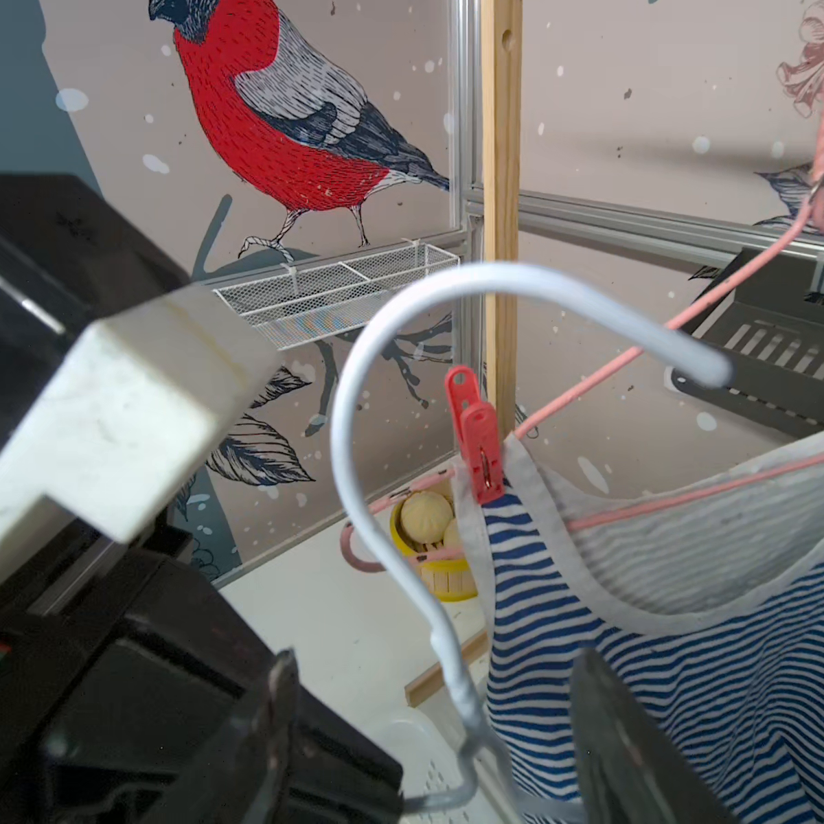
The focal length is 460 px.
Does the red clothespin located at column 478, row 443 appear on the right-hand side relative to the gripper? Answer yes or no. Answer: Yes
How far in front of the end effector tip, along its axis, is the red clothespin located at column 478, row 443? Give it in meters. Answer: About 0.084 m
